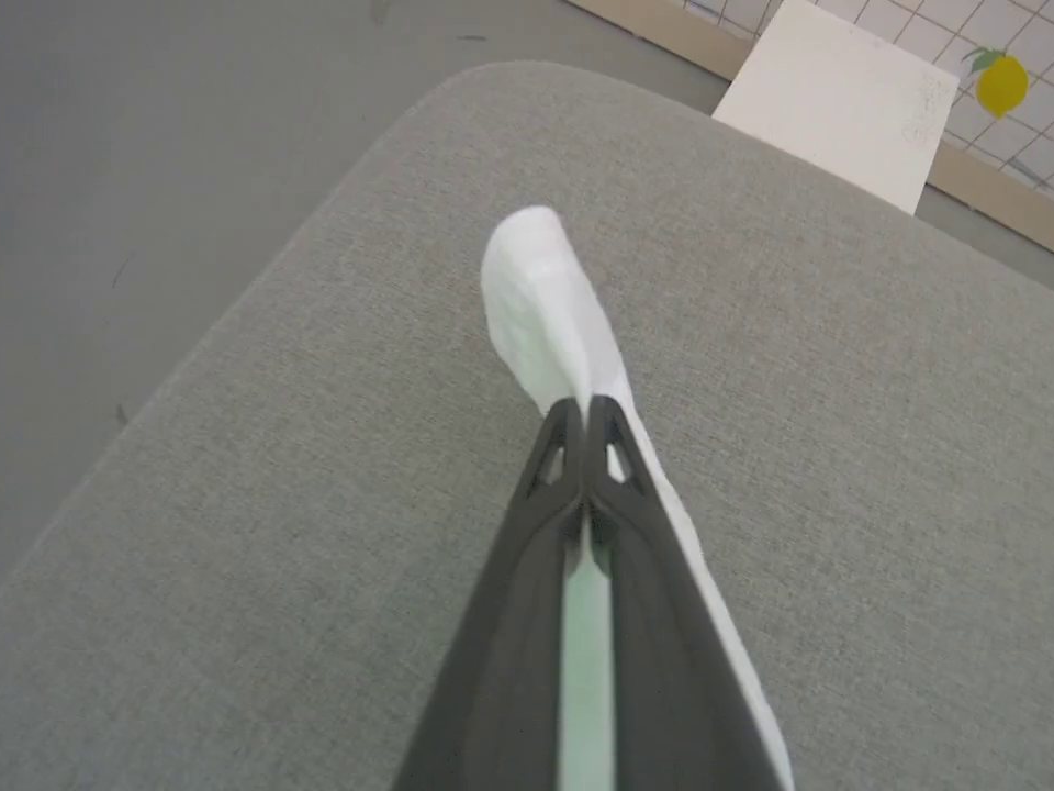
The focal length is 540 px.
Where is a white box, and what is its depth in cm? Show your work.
Location: (837, 100)
Opposite edges: (749, 53), (937, 146)
Apparent span = √((937 − 749)² + (146 − 53)²) = 210 px
True span ≈ 22.4 cm
Depth = focal length × true span / apparent span = 540 × 22.4 / 210 = 57.6 cm
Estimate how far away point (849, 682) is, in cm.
17.3
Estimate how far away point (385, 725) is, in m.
0.17
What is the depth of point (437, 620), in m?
0.18
